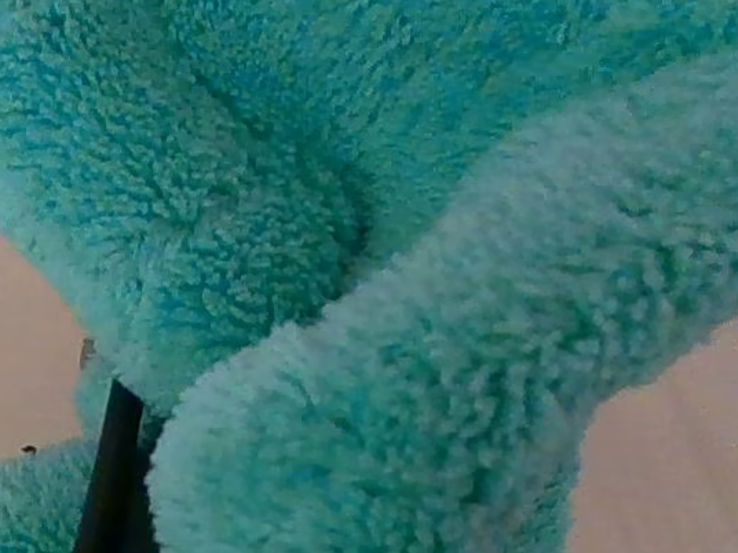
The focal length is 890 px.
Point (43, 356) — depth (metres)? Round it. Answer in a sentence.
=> In camera coordinates, point (43, 356) has a depth of 0.22 metres.
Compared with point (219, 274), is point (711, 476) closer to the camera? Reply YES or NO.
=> NO
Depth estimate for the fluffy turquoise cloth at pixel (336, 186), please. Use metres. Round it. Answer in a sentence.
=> The camera is separated from the fluffy turquoise cloth at pixel (336, 186) by 0.11 metres.
